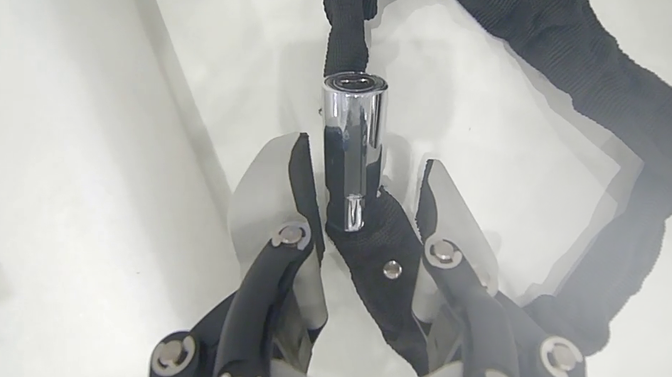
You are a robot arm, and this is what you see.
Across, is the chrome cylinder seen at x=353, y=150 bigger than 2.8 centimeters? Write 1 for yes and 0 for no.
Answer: 0
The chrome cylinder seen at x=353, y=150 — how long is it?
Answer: 5.1 centimeters
